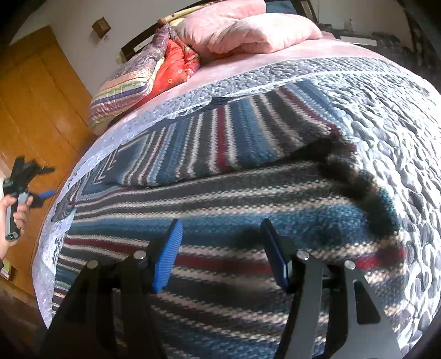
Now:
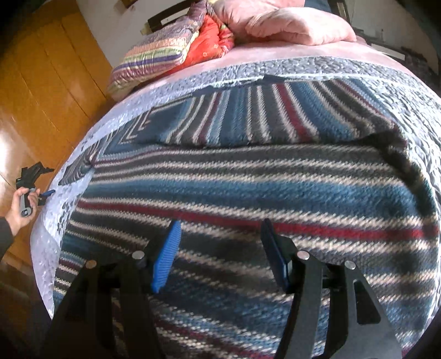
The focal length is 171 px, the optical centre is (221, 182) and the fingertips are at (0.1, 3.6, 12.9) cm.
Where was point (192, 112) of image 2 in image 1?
[144, 151]
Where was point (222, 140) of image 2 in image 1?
[158, 179]
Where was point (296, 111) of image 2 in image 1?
[227, 136]
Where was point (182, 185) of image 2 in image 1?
[131, 223]
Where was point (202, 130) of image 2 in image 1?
[146, 170]
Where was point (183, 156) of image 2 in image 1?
[133, 196]
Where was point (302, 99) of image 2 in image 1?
[237, 120]
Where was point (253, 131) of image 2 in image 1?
[182, 168]
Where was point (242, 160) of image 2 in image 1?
[174, 197]
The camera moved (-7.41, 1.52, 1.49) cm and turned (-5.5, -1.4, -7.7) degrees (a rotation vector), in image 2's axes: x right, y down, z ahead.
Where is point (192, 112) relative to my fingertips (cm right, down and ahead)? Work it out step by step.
Same point in image 1: (144, 151)
Lens distortion: too large to triangulate
Depth ≈ 26.7 cm
Right of the camera ≈ -4.7 cm
Down from the camera ≈ -11.7 cm
From the fingertips = (right, down, depth) - fingertips = (-4.7, -11.7, 26.7) - (0.1, 3.6, 12.9) = (-4.8, -15.3, 13.8) cm
Between the fingers? no
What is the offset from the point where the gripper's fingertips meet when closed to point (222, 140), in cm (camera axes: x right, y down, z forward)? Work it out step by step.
Same point in image 1: (158, 179)
Lens distortion: small
With the camera's turn undone = (158, 179) rotated by (5.5, 1.4, 7.7) degrees = (164, 154)
Disparity in x = 164 - 222 = -58 px
Pixels from centre = 164 - 221 = -57 px
Depth = (focal length × move right - pixels from centre × move ahead) / disparity = (171 × (-7.41) - (-57) × 1.49) / (-58) = (-1267.11 - (-84.93)) / (-58) = -1182.18 / (-58) = 20.4 cm
Right of the camera = (x - centre x) × depth / focal length = (222 - 221) × 20.4 / 171 = 0.1 cm
Down from the camera = (y - centre y) × depth / focal length = (140 - 182) × 20.4 / 171 = -5.0 cm
From the fingertips = (right, down, depth) - fingertips = (0.1, -5.0, 20.4) - (0.1, 3.6, 12.9) = (0.0, -8.6, 7.5) cm
Between the fingers? no
